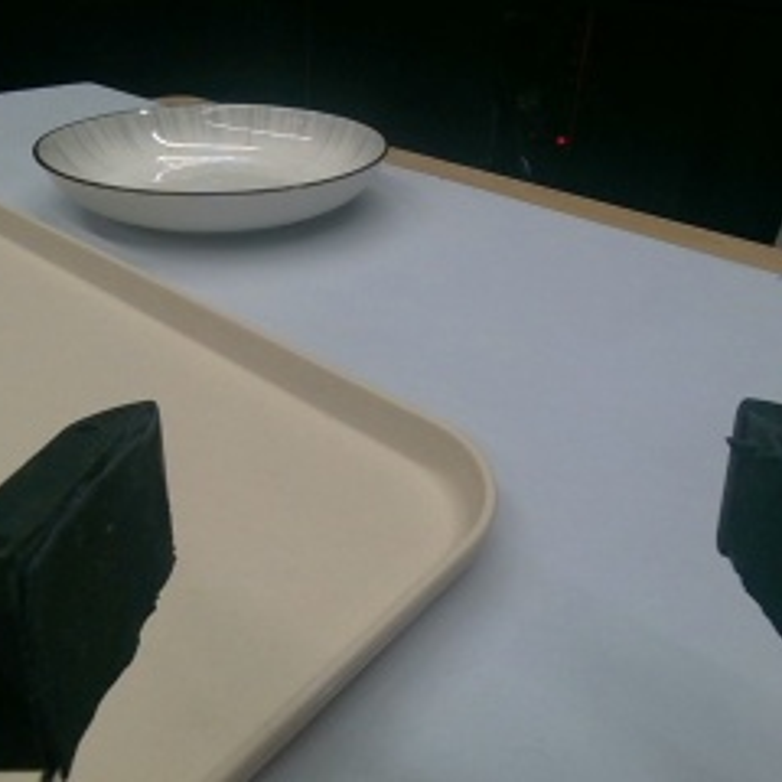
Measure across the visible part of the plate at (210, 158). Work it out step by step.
Real span: about 16.5 cm
Edge pixels: (33, 153), (368, 180)
Apparent span = sqrt((368 - 33)^2 + (180 - 153)^2) = 336 px
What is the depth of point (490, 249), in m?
0.34
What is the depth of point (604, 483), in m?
0.20
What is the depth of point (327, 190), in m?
0.33
